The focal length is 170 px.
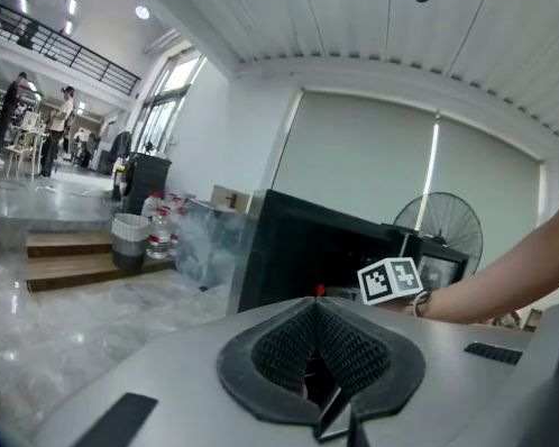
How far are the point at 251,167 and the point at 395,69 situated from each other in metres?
2.010

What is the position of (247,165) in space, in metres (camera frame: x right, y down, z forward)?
(-0.399, -0.690, 1.991)

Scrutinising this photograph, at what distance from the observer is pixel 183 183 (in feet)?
8.188

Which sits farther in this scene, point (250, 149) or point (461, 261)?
point (250, 149)

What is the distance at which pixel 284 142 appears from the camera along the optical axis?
1.991 meters

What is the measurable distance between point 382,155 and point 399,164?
20.7 cm

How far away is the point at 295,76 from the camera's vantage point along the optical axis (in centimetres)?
173.6

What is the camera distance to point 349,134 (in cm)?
165.5

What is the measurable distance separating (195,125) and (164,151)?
36.06 inches

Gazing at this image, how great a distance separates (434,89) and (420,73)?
0.782 feet

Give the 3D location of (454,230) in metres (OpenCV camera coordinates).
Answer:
(1.256, 0.077, 0.843)

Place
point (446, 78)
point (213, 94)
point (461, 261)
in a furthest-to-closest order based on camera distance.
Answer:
point (213, 94) → point (446, 78) → point (461, 261)

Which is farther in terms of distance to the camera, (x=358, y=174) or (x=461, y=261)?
(x=358, y=174)

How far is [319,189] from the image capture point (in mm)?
1829

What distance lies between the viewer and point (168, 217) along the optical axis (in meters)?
1.756

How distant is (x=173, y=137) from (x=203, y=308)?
9.579ft

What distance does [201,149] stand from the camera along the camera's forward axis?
7.693 ft

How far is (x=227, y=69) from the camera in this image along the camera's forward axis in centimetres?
191.2

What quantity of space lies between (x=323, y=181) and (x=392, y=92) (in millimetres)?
1336

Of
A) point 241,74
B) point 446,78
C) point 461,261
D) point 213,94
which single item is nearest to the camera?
point 461,261

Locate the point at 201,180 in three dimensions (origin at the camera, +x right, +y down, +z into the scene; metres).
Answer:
(-1.118, -0.594, 2.319)

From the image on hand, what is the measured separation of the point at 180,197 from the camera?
250.7 centimetres

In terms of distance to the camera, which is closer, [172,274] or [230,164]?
[172,274]
